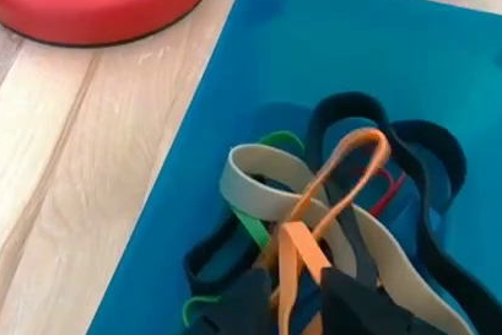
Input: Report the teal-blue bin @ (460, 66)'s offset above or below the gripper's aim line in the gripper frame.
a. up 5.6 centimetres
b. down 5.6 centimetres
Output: a.
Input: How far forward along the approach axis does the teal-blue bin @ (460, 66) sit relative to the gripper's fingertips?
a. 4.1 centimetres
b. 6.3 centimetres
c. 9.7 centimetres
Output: c.
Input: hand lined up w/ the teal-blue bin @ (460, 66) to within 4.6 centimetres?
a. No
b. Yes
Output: a.
